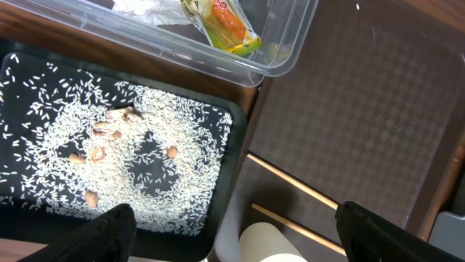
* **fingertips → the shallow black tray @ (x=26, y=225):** 28 cm.
